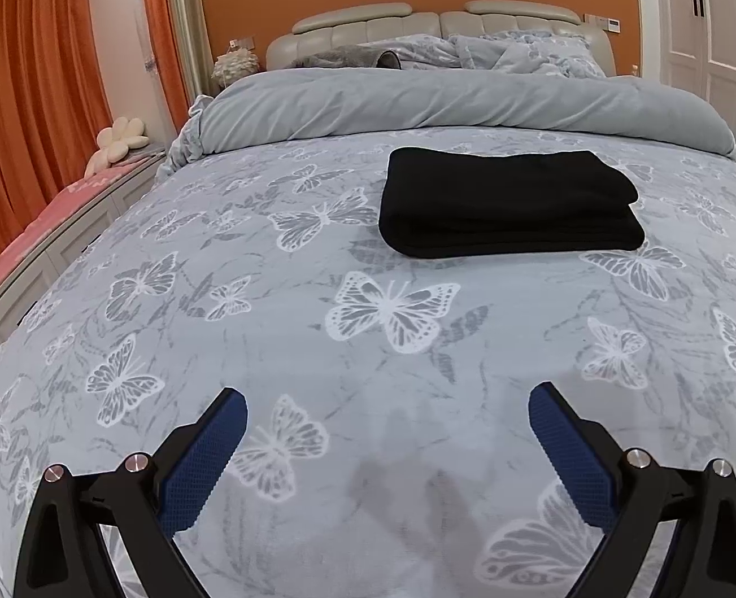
Q1. Out of point column 192, row 251 and point column 242, row 122, which is closer in?
A1. Point column 192, row 251

Q2. Is it point column 561, row 55 or point column 680, row 306 that's closer to the camera?
A2. Point column 680, row 306

Q3. Report the depth value at point column 457, row 536. Round it.
A3. Approx. 15 centimetres

Q4. Find the depth of point column 317, row 49. Round it.
A4. Approx. 140 centimetres

